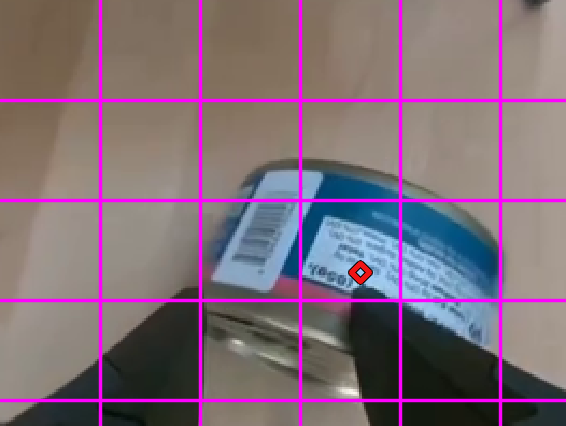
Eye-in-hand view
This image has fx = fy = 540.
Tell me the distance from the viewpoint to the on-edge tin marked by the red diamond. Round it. About 11 cm.
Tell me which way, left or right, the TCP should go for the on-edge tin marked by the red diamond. Right.
